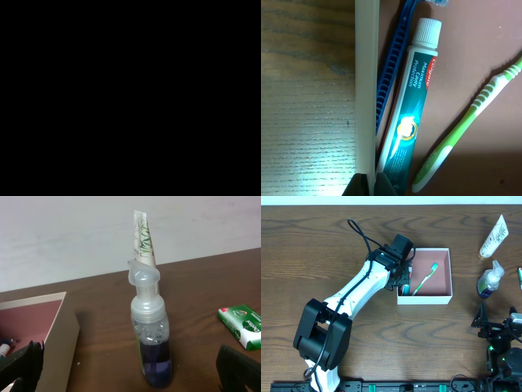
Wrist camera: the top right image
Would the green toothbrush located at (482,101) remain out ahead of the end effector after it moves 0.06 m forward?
Yes
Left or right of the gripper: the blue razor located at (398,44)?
Right
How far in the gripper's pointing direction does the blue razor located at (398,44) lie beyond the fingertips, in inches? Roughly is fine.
Around 3 in
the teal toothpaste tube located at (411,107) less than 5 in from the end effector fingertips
Yes
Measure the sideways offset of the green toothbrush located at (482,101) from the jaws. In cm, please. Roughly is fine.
9 cm right
